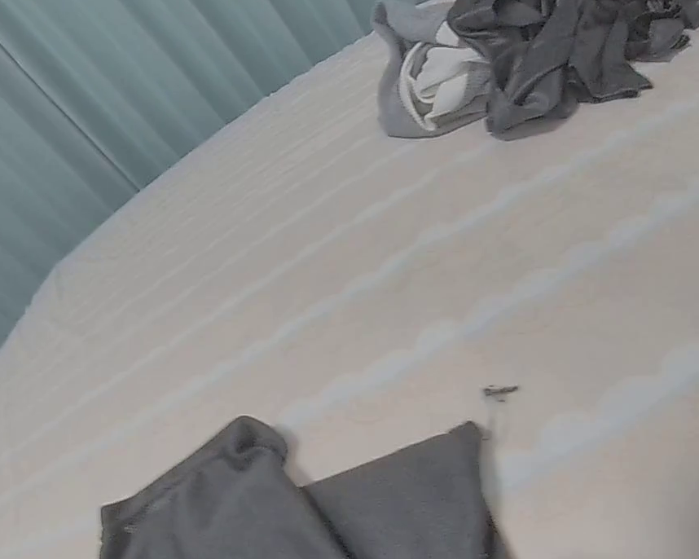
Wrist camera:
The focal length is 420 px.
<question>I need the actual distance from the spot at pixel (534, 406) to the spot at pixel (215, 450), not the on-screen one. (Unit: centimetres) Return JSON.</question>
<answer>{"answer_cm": 16.5}</answer>
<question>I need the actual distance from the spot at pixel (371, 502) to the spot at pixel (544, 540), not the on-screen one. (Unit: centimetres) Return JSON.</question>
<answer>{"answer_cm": 6.9}</answer>
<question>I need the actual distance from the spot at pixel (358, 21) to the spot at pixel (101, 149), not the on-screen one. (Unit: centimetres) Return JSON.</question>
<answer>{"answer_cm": 101.8}</answer>
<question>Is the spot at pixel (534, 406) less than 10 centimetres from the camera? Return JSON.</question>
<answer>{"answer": false}</answer>
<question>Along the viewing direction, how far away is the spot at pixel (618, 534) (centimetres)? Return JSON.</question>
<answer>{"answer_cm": 10.8}</answer>
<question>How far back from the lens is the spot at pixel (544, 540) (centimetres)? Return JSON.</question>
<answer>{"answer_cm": 11.9}</answer>
